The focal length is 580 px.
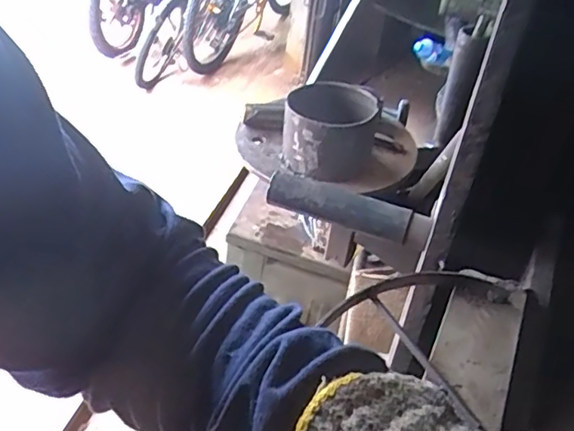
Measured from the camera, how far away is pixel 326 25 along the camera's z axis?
9.294ft

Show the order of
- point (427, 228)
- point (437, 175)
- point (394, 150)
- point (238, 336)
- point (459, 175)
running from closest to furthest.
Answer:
point (238, 336)
point (459, 175)
point (427, 228)
point (437, 175)
point (394, 150)

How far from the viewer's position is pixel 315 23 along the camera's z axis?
2.70 m

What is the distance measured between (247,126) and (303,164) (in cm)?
13.1

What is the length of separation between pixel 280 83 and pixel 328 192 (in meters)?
2.39

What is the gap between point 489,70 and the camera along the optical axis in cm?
39.4

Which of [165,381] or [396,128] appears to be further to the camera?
[396,128]

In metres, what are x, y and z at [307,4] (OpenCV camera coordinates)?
(0.093, -0.979, 2.699)

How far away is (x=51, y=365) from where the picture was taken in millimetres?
320

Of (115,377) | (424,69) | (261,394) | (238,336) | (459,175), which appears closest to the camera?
(261,394)

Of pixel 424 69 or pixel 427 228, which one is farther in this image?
pixel 424 69

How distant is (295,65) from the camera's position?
2.87 meters

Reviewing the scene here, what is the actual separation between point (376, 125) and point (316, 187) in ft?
0.86

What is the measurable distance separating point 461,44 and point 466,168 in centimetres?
40.4

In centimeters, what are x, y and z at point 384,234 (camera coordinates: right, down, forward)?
(9.1, 1.7, 54.2)

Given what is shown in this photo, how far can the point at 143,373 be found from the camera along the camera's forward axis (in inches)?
11.51

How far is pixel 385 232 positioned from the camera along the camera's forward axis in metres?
0.54

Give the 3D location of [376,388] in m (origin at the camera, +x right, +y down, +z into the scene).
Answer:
(0.033, 0.063, 0.214)

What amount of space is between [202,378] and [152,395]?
0.03m

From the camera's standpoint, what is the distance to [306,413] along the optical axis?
21.0cm

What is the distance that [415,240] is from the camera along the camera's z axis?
54.1cm

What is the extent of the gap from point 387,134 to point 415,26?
197.8cm

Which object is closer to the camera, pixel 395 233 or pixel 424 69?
pixel 395 233
